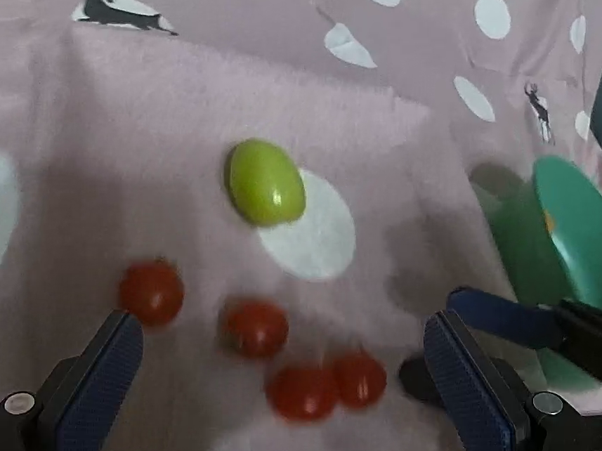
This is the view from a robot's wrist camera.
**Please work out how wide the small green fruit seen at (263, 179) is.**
around 3.7 centimetres

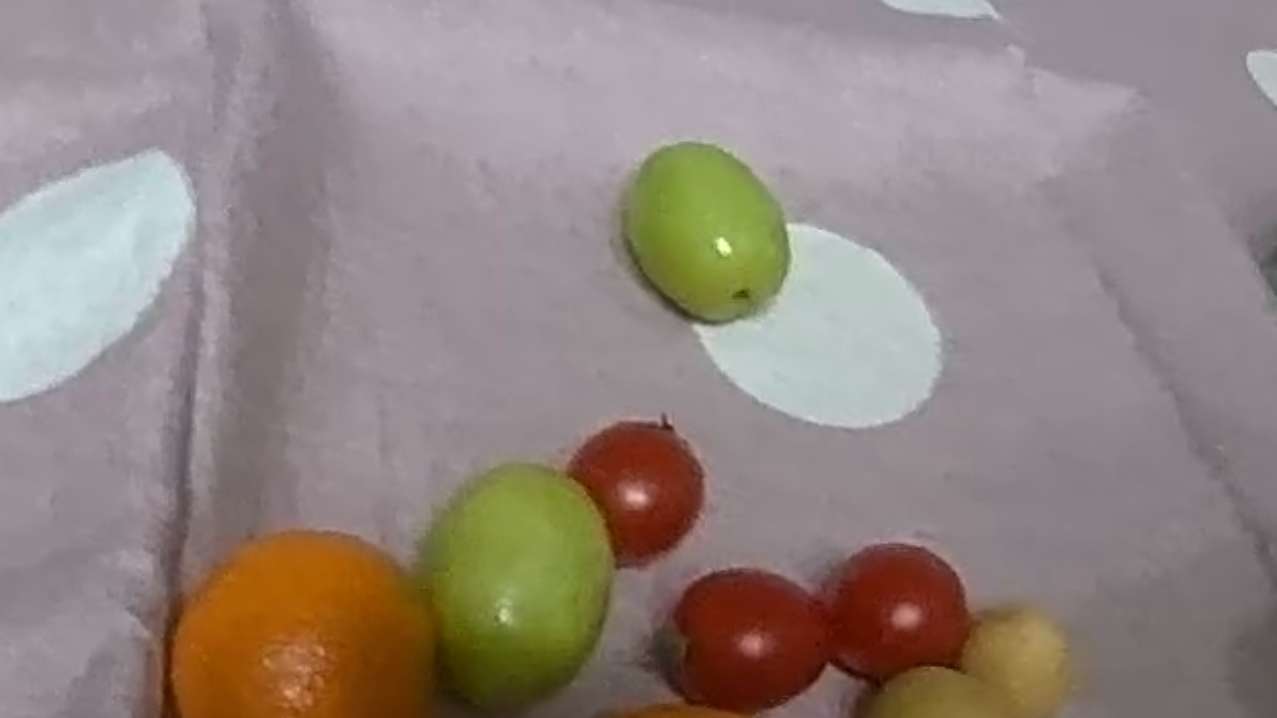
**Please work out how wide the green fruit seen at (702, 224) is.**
around 4.5 centimetres

